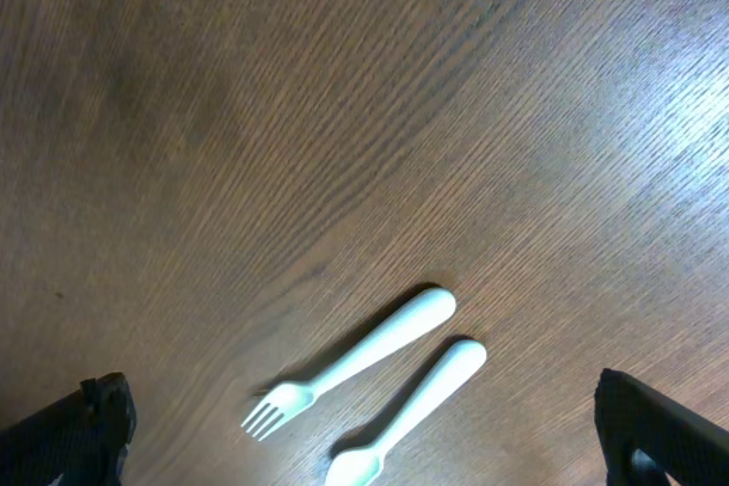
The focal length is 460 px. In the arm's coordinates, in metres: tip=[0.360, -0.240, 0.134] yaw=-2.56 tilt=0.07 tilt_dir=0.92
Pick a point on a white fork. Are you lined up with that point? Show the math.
White fork: pixel (427, 311)
Spot straight below the gripper: (372, 177)
Offset right in the image ~ 0.032 m
Offset up in the image ~ -0.074 m
Image right, in the arm's axes = (cos(yaw), sin(yaw)) = (cos(-2.56), sin(-2.56)) = (-0.836, -0.549)
Image up, in the arm's axes = (-sin(yaw), cos(yaw)) = (0.549, -0.836)
Move = offset right * image right + offset up * image up = 0.032 * (-0.836, -0.549) + (-0.074) * (0.549, -0.836) = (-0.067, 0.044) m
Goal = tip + move = (0.360, -0.240) + (-0.067, 0.044) = (0.293, -0.196) m
Length of the move = sqrt((-0.067)**2 + 0.044**2) = 0.080 m
Lined up (within 0.02 m)? 0.080 >= 0.02, so no
